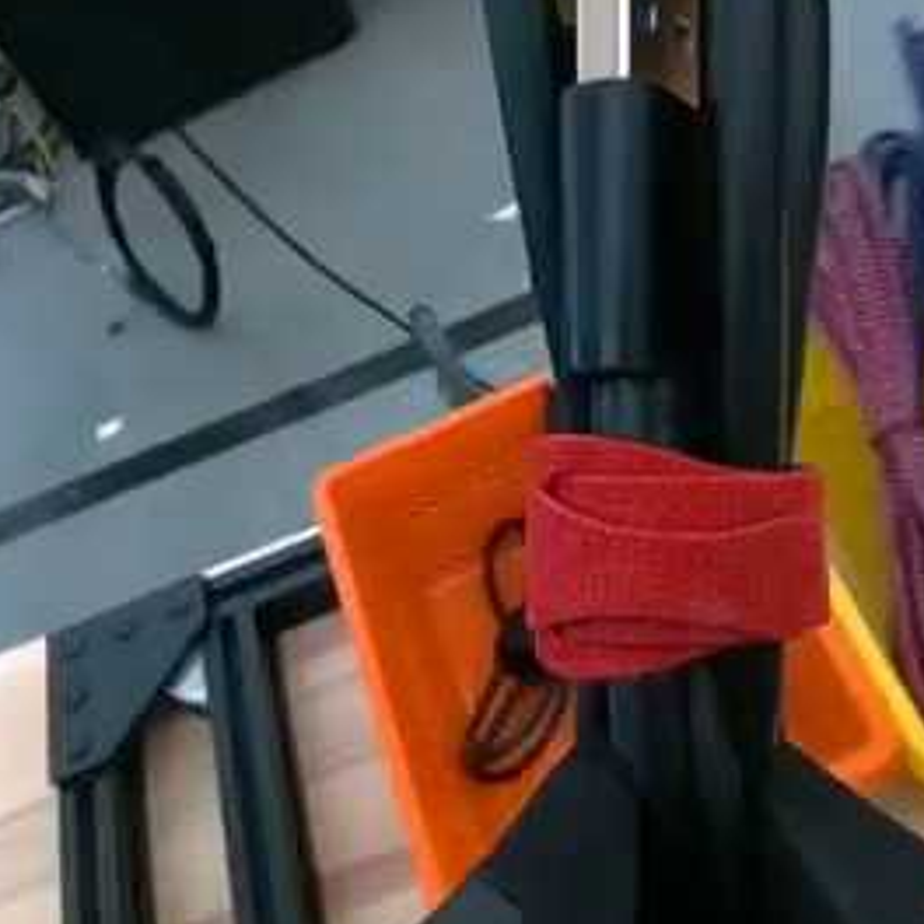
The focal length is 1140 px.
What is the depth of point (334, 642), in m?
0.39
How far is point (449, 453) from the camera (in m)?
0.34
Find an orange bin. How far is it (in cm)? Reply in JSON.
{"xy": [421, 642], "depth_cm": 34.5}
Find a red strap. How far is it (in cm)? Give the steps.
Pixel: (670, 558)
Endpoints: (526, 558), (827, 558)
Span in pixels = 827 − 526 = 301 px
Real span ≈ 2.4 cm
Distance from the camera = focal length × real span ÷ span in pixels = 1140 × 2.4 ÷ 301 = 9.1 cm
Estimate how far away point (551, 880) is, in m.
0.07
